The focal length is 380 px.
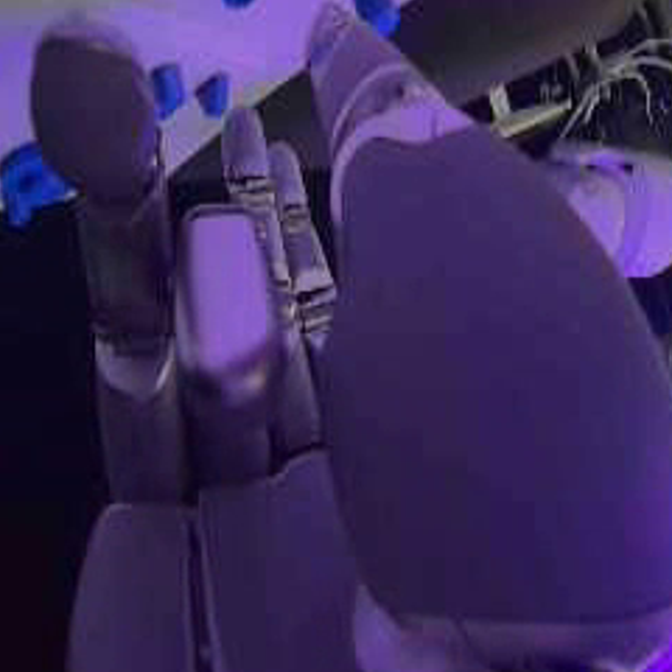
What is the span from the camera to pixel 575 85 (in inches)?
42.39

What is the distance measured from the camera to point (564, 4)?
0.277 metres

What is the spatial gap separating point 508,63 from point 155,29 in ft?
1.577

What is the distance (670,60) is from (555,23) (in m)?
0.256

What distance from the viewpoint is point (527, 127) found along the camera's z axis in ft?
4.159

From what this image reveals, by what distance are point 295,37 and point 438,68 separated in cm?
23.4

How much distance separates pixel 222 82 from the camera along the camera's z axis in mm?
200

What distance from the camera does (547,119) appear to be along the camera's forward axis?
1.217 meters

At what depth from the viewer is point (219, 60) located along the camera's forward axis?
189mm

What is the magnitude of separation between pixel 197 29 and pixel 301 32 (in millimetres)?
72

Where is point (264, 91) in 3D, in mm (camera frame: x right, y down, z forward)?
(-58, -145, 260)

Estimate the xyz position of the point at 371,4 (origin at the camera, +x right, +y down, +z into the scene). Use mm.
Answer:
(11, -95, 114)

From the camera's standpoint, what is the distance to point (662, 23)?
335 mm

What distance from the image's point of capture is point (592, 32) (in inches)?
15.30

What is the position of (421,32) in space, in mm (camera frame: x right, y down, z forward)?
(67, -196, 260)

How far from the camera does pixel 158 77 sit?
0.165 meters
